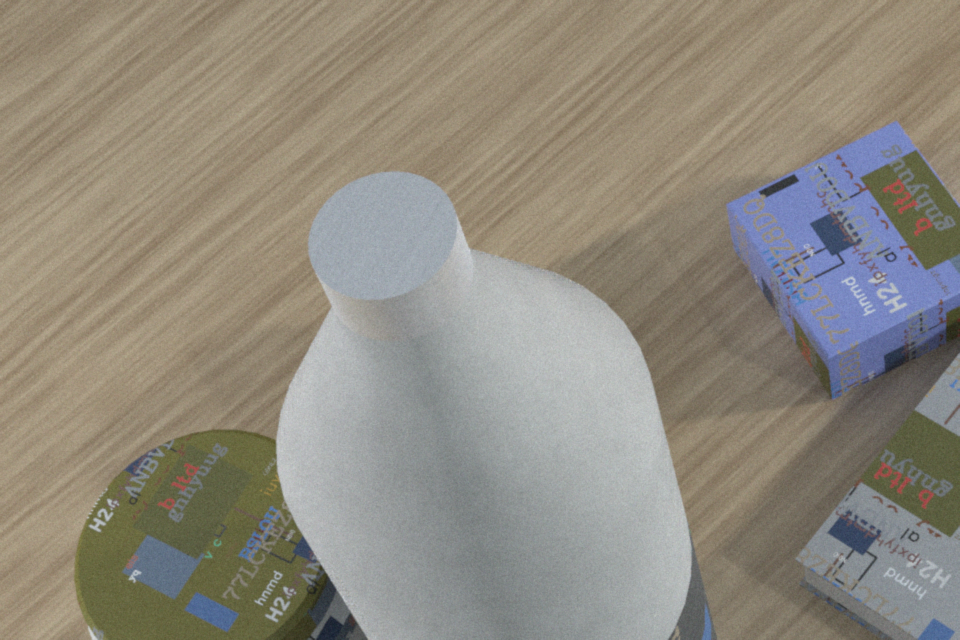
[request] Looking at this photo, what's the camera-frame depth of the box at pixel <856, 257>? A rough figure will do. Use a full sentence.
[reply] The box at pixel <856, 257> is at a depth of 705 mm.
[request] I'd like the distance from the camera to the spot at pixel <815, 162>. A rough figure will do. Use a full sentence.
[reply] The distance from the camera to the spot at pixel <815, 162> comes out to 728 mm.
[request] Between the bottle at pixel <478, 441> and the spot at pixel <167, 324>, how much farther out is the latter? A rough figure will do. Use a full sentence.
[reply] From the viewpoint, the spot at pixel <167, 324> is farther than the bottle at pixel <478, 441> by approximately 361 mm.
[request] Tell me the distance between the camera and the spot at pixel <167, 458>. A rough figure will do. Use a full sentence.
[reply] The camera sees the spot at pixel <167, 458> at a depth of 601 mm.
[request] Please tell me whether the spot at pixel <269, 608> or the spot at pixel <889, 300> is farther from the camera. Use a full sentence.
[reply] Of the spot at pixel <269, 608> and the spot at pixel <889, 300>, the one with the larger depth is the spot at pixel <889, 300>.
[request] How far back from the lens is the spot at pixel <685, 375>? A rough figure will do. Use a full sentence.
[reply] Seen from the camera, the spot at pixel <685, 375> lies at a depth of 729 mm.
